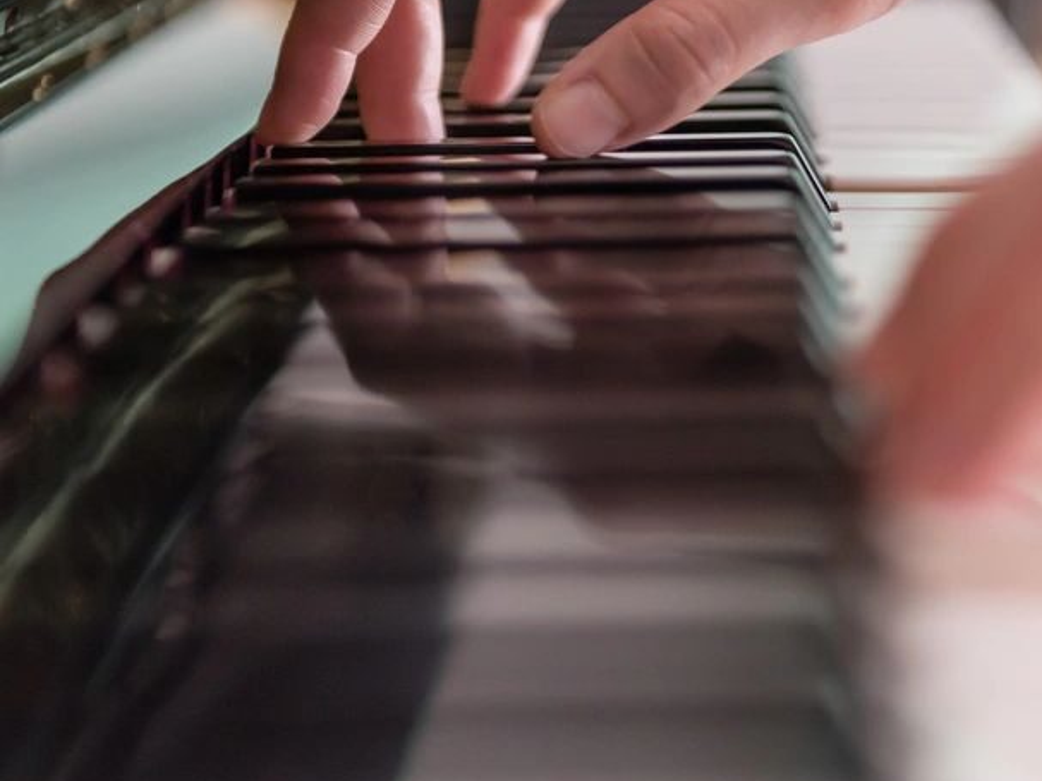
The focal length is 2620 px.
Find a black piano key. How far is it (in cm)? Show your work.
Pixel: (507, 229)
Edge pixels: (187, 229), (826, 229)
Span in pixels = 826 - 187 = 639 px
Real span ≈ 9.3 cm
Depth = focal length × real span / span in pixels = 2620 × 9.3 / 639 = 38.1 cm
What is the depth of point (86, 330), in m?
0.341
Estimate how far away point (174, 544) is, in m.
0.298
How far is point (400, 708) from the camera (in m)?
0.267
